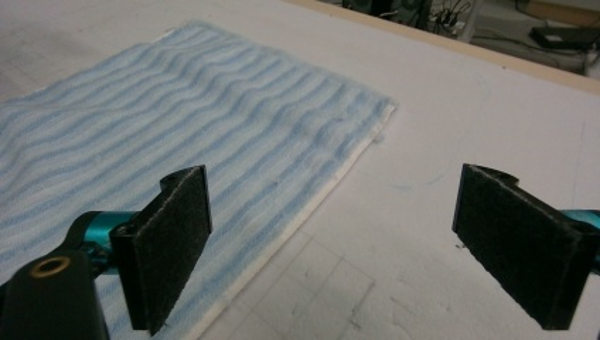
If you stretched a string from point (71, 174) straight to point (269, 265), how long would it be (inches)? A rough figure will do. From point (71, 174) to point (269, 265) it is 6 in.
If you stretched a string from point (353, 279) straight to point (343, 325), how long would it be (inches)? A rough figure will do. From point (353, 279) to point (343, 325) it is 1 in.
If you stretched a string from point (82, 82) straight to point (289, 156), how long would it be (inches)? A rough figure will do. From point (82, 82) to point (289, 156) it is 8 in.
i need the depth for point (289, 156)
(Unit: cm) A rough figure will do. From where the picture was taken, point (289, 156) is about 21 cm away.
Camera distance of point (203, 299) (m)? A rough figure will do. Point (203, 299) appears at a camera distance of 0.15 m.
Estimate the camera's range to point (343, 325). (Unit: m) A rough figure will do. The distance between the lens and point (343, 325) is 0.14 m.
